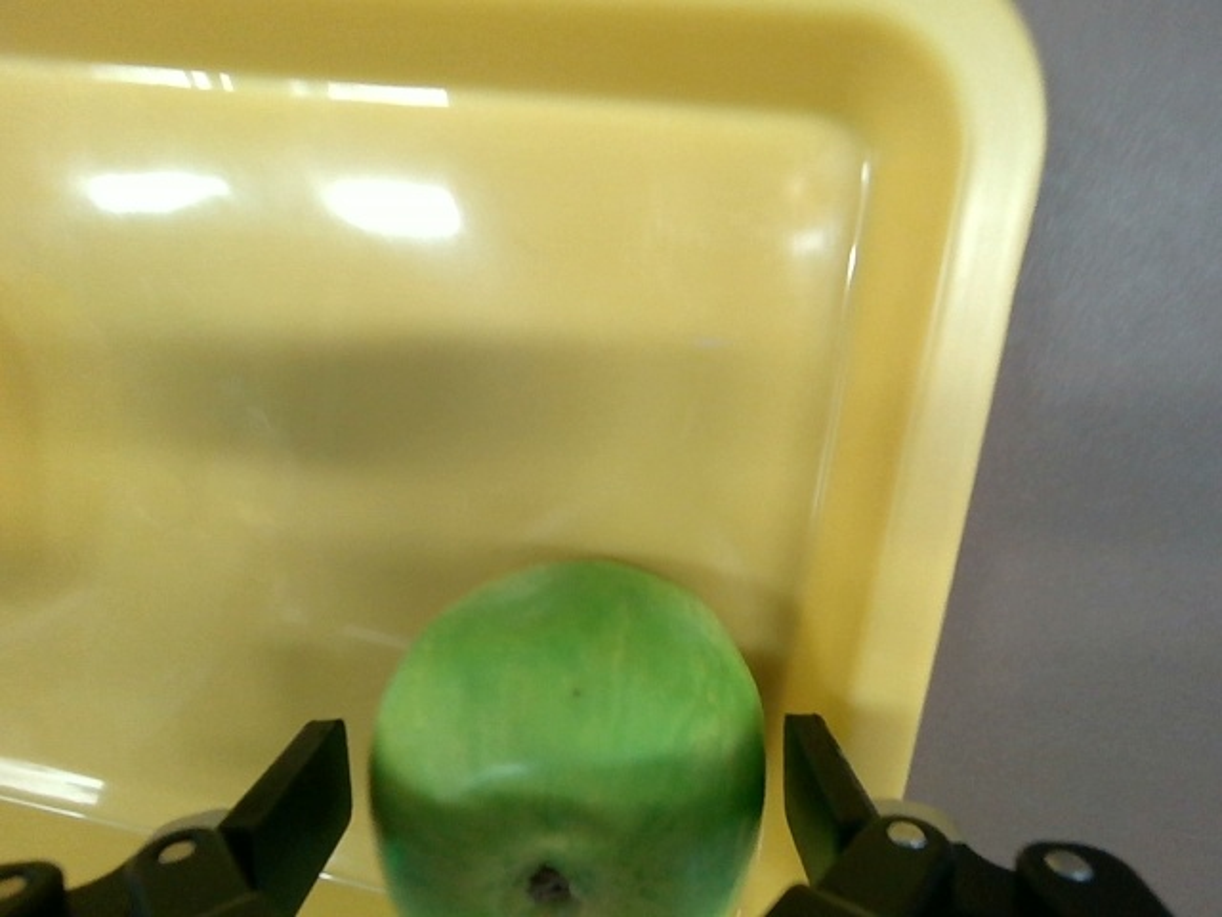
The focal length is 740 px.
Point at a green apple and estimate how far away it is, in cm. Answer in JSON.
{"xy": [566, 768], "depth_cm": 11.7}
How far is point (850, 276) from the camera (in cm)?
15.4
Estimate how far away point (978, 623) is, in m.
0.167
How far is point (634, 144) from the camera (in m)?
0.158
